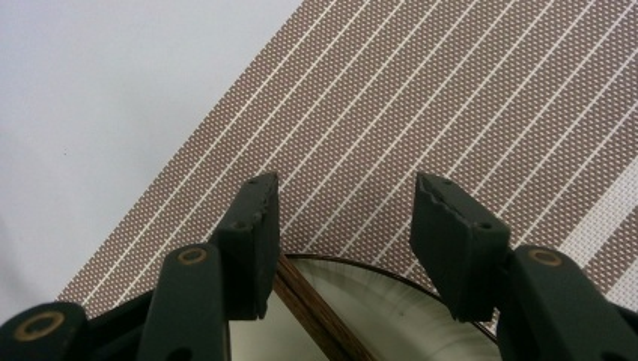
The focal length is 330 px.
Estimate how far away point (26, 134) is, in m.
0.168
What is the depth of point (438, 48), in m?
0.143
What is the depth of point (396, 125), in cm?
14.2
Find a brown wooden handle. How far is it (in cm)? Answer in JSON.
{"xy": [316, 316], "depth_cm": 10.8}
